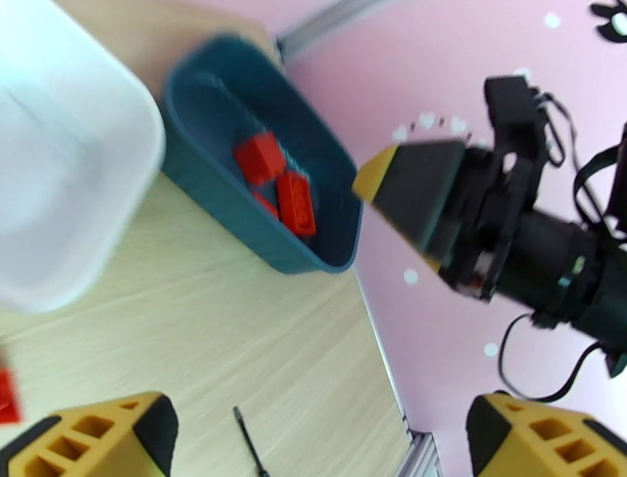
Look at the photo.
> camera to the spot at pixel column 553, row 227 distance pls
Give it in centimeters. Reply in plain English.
I'd estimate 14.9 centimeters.
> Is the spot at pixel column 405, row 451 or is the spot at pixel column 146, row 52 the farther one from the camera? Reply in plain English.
The spot at pixel column 405, row 451 is deeper.
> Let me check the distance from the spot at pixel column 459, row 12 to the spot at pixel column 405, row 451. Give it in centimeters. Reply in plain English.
It's about 66.2 centimeters.
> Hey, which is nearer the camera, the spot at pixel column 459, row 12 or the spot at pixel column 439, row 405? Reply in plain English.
The spot at pixel column 459, row 12 is closest.
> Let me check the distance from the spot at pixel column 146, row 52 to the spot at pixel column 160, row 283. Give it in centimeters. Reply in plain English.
approx 22.4 centimeters
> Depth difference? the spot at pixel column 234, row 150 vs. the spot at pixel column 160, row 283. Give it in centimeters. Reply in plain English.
Looks like 9.4 centimeters.
